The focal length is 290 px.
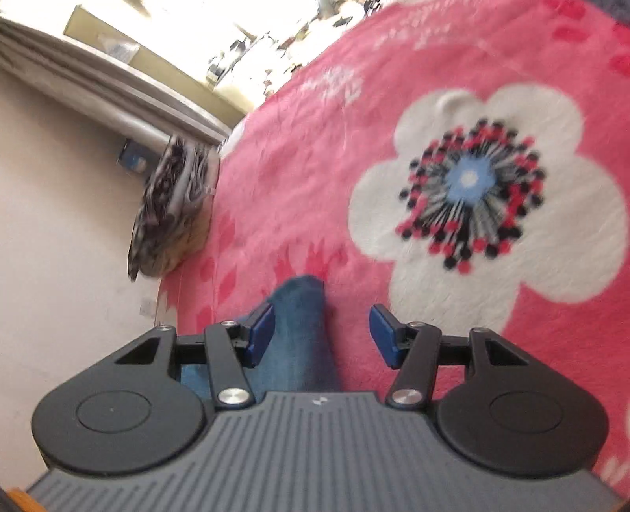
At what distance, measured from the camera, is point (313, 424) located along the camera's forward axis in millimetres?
52

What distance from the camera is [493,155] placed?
182 mm

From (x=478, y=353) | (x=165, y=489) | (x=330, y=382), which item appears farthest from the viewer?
(x=330, y=382)

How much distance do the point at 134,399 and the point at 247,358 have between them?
4.8 cm

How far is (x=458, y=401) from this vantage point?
0.180 ft

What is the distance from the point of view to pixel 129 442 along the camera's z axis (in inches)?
1.55

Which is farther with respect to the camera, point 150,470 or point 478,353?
point 478,353

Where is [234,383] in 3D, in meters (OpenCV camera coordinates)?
(-0.021, 0.029, 0.065)

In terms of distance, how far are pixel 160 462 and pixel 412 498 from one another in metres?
0.043

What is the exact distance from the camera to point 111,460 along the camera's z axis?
0.111 feet

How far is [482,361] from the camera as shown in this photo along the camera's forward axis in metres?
0.070

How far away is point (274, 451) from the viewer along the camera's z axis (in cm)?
4.4

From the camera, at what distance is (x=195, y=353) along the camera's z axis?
3.52 inches

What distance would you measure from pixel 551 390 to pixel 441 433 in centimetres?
3.4

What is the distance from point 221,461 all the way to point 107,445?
0.024 meters

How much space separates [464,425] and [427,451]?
0.011 metres

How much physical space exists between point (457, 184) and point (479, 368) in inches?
6.60

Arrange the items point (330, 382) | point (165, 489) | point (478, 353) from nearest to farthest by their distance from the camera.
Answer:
1. point (165, 489)
2. point (478, 353)
3. point (330, 382)

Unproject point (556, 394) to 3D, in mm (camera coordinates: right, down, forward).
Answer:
(58, 32, 49)

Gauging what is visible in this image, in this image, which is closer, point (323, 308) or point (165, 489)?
point (165, 489)

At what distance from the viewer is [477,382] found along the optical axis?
0.060 m

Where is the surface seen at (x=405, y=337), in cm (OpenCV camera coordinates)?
(3.1, 2.7, 10.2)
